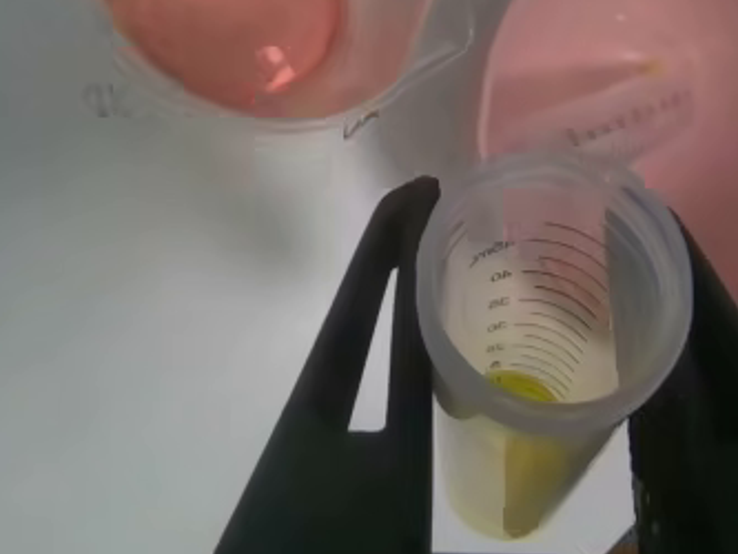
**what is distance of the point at (76, 236) to the camera
Use cm. Tell me briefly.**
The point at (76, 236) is at a depth of 25.0 centimeters.

**camera to the point at (251, 532) distance pls
Use cm. Use a full sentence.**
The camera is separated from the point at (251, 532) by 6.8 centimeters.

**Depth-wise, which is further back, the point at (236, 7) or the point at (171, 546)? Use a full sentence.**
Of the point at (236, 7) and the point at (171, 546), the camera is farther from the point at (171, 546).

**For this image, determine the depth of the point at (242, 315). Use cm. Use a full sentence.**
The distance between the camera and the point at (242, 315) comes out to 26.9 centimeters.

